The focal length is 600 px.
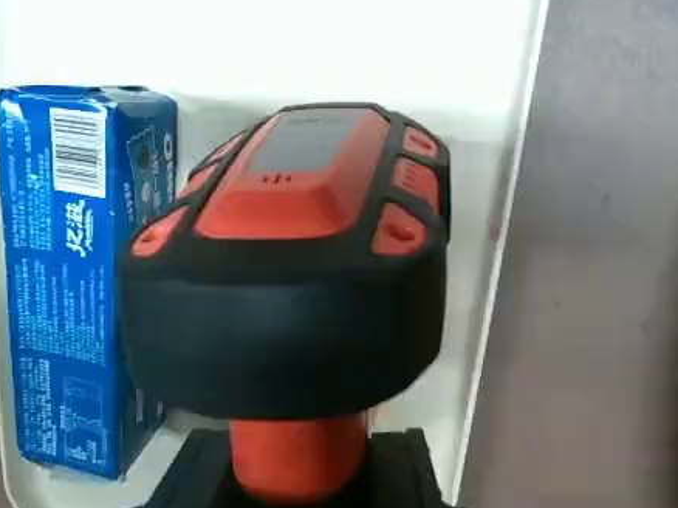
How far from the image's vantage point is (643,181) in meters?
0.251

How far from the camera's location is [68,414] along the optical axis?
27.4 centimetres

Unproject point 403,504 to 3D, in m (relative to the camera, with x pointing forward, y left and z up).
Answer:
(0.110, -0.012, -0.047)

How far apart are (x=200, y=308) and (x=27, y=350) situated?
0.739ft

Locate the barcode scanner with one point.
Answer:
(288, 257)

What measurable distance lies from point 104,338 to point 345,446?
17.9 centimetres

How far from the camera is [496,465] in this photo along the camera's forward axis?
298 mm

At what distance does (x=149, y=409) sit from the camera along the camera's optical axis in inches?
11.80

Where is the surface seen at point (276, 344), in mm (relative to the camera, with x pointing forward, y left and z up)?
(84, 9, -13)

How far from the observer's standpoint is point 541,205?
26.2cm

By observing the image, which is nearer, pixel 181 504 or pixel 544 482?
pixel 181 504

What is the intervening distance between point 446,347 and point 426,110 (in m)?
0.111

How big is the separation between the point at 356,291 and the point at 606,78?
0.209m

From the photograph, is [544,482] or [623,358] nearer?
[623,358]

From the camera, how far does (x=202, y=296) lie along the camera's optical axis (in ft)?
0.275

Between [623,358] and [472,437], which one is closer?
[623,358]

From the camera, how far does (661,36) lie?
0.237 m

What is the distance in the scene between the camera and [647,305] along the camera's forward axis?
0.264 m

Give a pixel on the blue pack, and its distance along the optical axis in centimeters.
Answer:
[78,281], 25.5 centimeters
